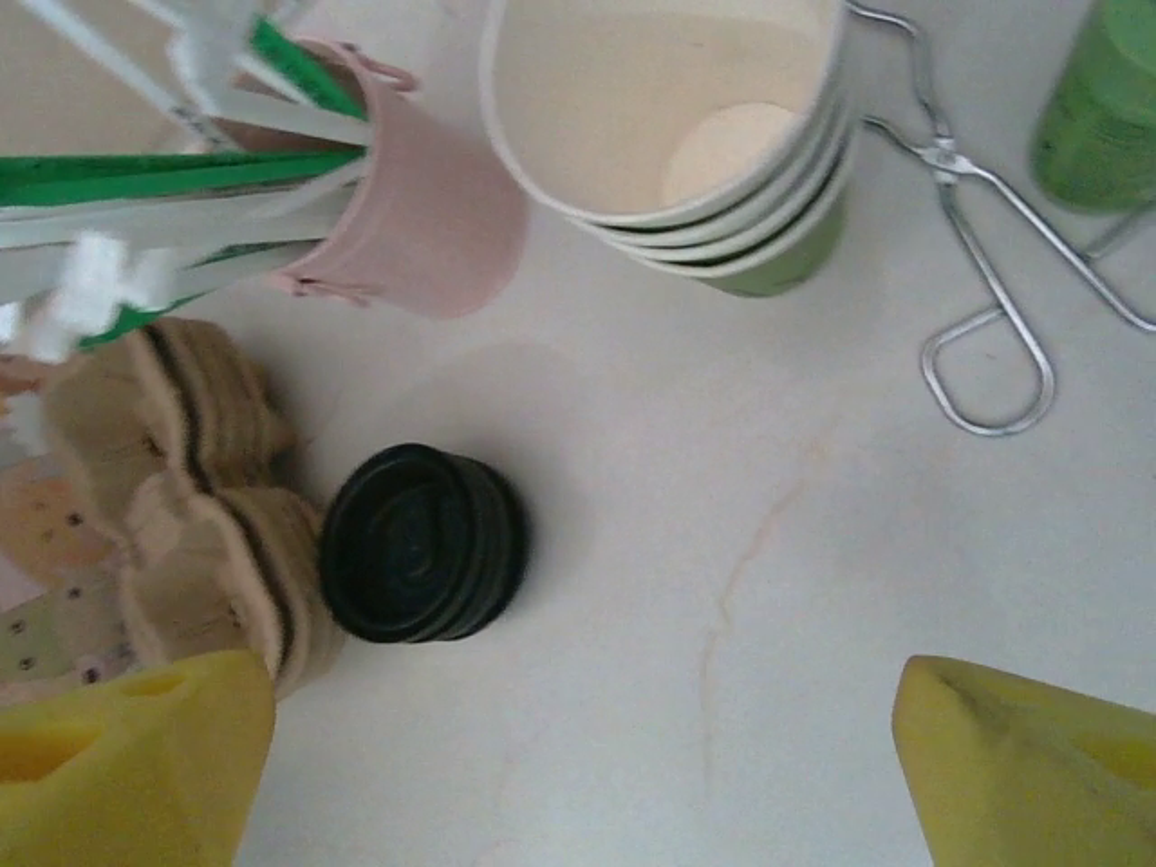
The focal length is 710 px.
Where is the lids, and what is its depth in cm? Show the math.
Location: (425, 542)
Edge pixels: (320, 543), (530, 543)
Apparent span = 530 - 320 = 210 px
Real span ≈ 10.0 cm
Depth = focal length * real span / apparent span = 710 * 10.0 / 210 = 33.8 cm
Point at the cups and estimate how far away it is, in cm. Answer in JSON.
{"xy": [678, 127], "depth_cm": 26.0}
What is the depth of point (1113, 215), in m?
0.26
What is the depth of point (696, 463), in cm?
32.1
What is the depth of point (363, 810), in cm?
39.8
